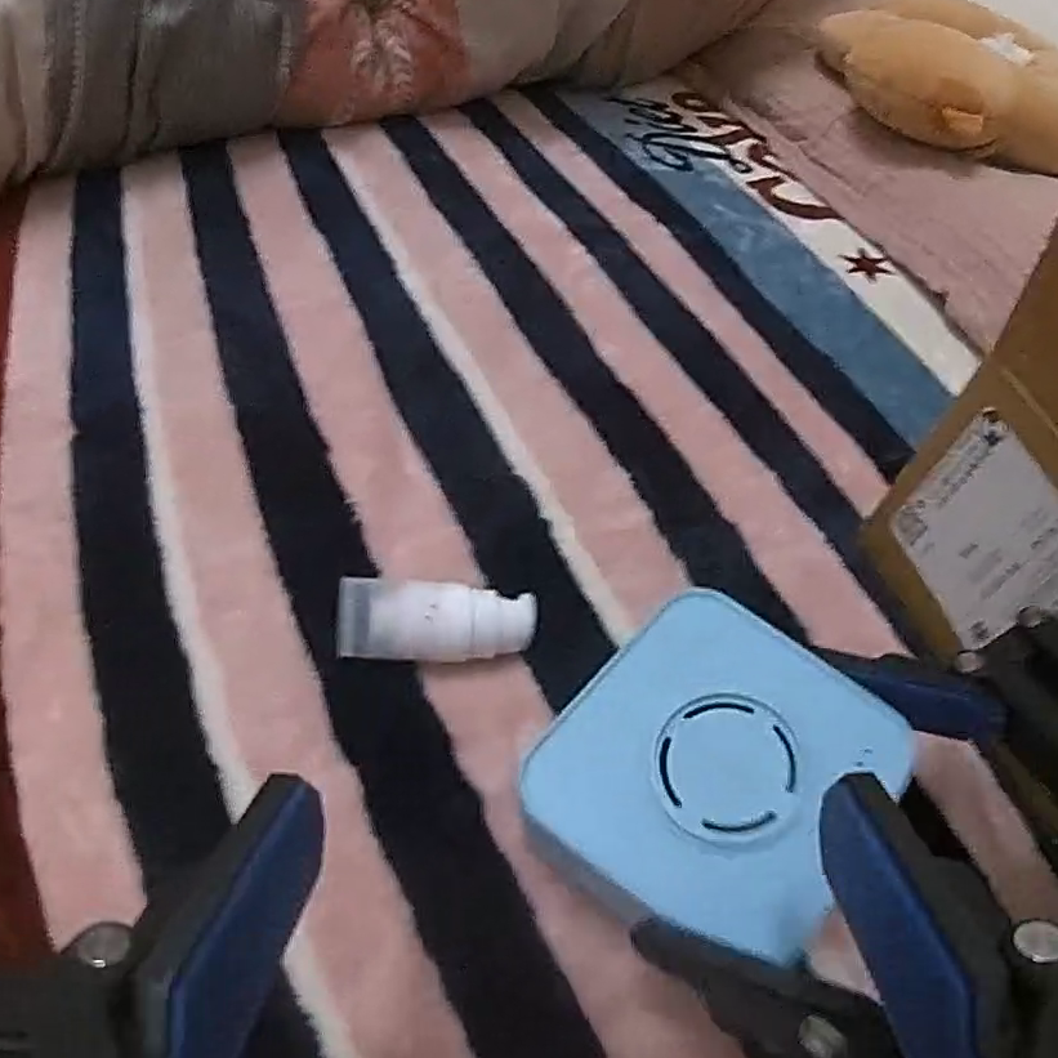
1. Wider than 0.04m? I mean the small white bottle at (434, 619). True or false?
false
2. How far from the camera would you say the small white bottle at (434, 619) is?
From the lens, the small white bottle at (434, 619) is about 0.247m away.
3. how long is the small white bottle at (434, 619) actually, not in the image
The longest side of the small white bottle at (434, 619) is approximately 0.063m.
